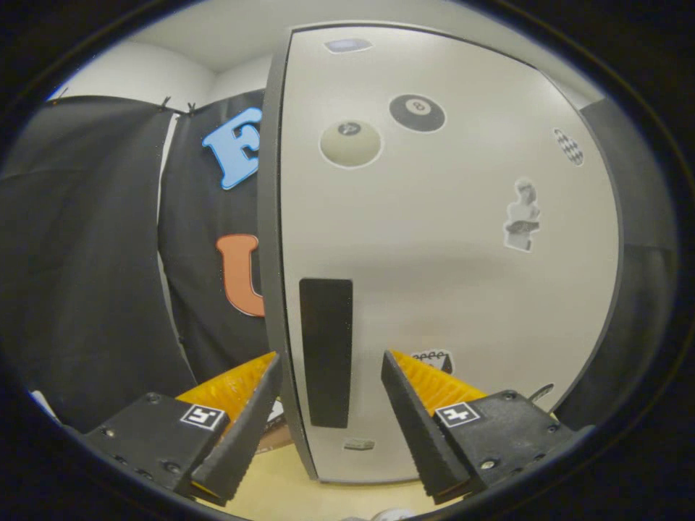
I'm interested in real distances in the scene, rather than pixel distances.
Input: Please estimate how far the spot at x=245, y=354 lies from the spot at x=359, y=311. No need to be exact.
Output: They're about 704 millimeters apart.
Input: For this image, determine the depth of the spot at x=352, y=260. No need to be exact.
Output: Around 169 millimeters.
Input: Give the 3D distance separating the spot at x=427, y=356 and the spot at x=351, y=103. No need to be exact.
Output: About 243 millimeters apart.
